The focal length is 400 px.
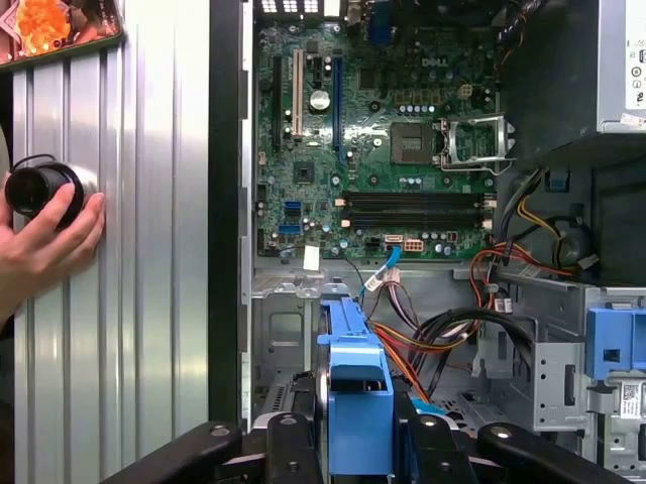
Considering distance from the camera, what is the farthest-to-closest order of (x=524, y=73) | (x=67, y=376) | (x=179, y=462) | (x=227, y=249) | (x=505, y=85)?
(x=67, y=376) > (x=505, y=85) > (x=524, y=73) > (x=227, y=249) > (x=179, y=462)

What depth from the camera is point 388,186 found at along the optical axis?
40.7 cm

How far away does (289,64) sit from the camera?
403 millimetres

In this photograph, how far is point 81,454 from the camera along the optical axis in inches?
16.77

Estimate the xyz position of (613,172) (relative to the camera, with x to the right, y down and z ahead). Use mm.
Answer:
(286, -73, 389)

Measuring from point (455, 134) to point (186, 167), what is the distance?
28.3 centimetres

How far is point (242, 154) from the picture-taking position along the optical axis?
10.19 inches

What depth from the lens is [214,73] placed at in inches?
9.90

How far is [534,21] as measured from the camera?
1.138 feet

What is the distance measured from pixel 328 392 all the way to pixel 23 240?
369 millimetres

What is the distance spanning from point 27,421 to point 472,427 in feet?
1.507

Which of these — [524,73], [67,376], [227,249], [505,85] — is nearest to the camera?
[227,249]

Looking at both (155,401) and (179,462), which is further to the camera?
(155,401)

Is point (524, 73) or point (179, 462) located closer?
point (179, 462)

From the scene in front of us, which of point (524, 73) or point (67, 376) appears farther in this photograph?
point (67, 376)

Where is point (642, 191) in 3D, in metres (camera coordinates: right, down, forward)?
(0.283, -0.049, 0.350)

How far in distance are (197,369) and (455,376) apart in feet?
0.908

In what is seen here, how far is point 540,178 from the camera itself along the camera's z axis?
393 millimetres

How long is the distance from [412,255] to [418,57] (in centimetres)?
20.2

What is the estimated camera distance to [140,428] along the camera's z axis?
1.404 feet

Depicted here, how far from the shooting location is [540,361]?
10.46 inches

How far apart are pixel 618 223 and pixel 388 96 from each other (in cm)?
25.5

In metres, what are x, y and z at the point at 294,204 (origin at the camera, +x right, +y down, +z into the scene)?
(-0.028, -0.043, 0.399)
